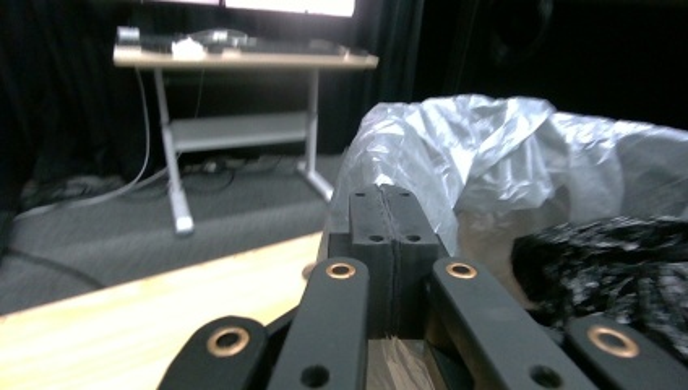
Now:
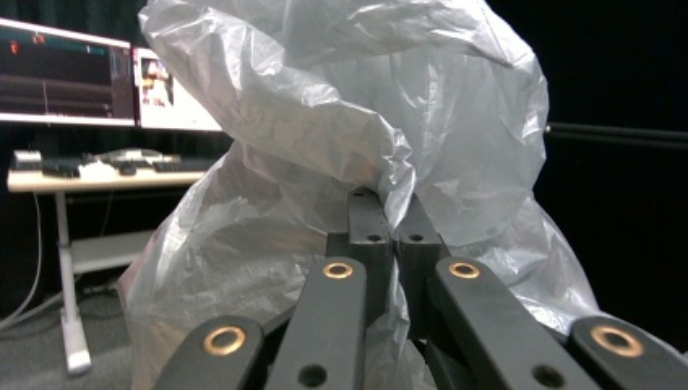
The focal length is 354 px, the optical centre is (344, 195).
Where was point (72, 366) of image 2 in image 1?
[179, 229]
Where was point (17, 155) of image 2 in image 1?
[119, 31]
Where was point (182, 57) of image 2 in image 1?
out of view
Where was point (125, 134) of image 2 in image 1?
[212, 14]
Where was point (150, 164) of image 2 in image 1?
[235, 45]
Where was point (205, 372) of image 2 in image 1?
on the gripper
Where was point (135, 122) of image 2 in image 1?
[220, 2]
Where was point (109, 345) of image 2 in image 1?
[207, 215]
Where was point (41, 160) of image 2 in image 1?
[139, 36]
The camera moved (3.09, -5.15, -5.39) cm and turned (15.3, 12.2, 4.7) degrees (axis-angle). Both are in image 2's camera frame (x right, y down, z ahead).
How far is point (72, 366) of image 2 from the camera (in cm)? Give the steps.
Same point in image 1: (179, 229)
Lens distortion: small
With the camera's turn undone = (179, 229) rotated by (-15.3, -12.2, -4.7) degrees = (66, 363)
Disparity in x = 66 - 72 = -6 px, too small to triangulate
Depth ≈ 129.6 cm
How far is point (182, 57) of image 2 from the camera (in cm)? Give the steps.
Same point in image 1: out of view, so can't triangulate
Depth ≈ 12.0 cm
